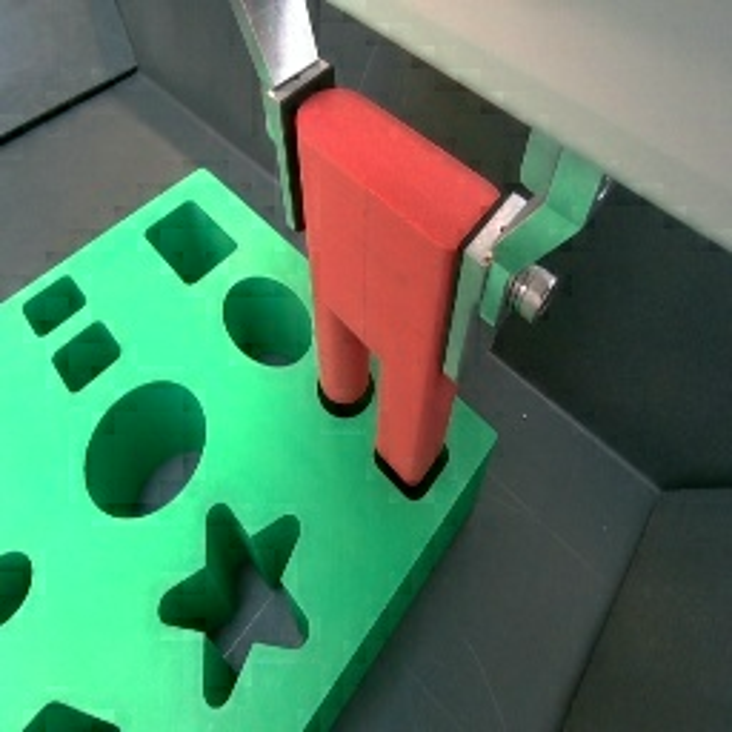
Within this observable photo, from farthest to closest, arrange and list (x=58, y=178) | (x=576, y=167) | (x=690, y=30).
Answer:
(x=58, y=178)
(x=576, y=167)
(x=690, y=30)

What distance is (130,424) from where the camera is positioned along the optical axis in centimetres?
21.8

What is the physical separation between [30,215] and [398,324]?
1.189 ft

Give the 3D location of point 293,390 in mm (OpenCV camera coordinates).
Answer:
(-30, 9, 210)

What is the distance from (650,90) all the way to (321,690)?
15.3cm

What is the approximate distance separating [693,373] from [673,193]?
0.18m

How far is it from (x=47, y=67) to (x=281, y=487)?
0.43 m

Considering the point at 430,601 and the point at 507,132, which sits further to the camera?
the point at 507,132

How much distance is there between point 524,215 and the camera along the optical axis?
3.83 inches

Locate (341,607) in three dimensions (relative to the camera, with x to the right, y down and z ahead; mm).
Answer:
(-6, 67, 164)

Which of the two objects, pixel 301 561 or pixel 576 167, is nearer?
pixel 576 167

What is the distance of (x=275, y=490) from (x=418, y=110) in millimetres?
185

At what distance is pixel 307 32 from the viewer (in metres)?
0.13

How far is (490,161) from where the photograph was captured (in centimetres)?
24.6

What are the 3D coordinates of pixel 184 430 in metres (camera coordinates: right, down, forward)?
(-0.092, 0.026, 0.237)

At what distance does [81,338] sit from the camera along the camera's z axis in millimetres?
230

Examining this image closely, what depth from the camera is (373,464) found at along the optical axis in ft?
0.63

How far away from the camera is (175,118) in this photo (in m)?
0.42

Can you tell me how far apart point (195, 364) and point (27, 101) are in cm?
35.0

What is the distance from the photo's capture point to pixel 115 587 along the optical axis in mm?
168

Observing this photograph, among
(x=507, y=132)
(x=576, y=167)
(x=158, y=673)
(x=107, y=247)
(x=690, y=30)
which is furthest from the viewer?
(x=107, y=247)

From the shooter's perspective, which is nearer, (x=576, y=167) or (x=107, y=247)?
(x=576, y=167)

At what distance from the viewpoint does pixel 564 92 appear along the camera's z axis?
69mm
